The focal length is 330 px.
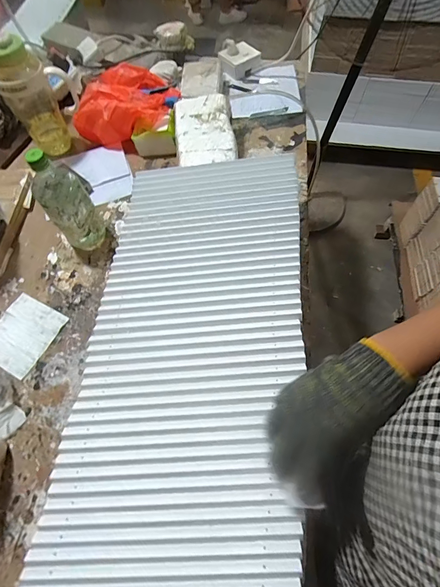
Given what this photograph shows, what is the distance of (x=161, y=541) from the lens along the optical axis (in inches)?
13.97

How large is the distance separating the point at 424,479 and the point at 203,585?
25.7cm

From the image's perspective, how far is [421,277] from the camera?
1.280 metres

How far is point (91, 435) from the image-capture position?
1.345 feet

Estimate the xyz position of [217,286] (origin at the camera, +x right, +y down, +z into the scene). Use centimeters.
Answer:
(-0.3, -1.1, 49.3)

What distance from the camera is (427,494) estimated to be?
0.716 feet

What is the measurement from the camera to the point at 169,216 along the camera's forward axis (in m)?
0.570

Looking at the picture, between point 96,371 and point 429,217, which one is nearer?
point 96,371

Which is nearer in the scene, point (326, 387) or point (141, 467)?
point (326, 387)

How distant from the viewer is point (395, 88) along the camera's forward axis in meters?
1.608

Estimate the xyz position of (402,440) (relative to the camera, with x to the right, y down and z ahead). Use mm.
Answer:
(142, 115, 255)

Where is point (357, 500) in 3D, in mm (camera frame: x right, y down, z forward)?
(161, 243, 384)

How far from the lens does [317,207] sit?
1630mm

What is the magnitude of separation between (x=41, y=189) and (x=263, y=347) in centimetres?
46.4

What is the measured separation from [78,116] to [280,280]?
70.4cm

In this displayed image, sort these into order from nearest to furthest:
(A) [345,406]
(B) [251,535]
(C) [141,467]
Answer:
(A) [345,406] < (B) [251,535] < (C) [141,467]

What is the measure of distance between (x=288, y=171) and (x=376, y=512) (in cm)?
50.5

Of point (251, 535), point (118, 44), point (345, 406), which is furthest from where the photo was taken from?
point (118, 44)

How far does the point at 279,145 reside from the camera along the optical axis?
777 millimetres

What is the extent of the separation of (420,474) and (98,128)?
2.871ft

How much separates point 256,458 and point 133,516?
153mm

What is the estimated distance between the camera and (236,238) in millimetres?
531
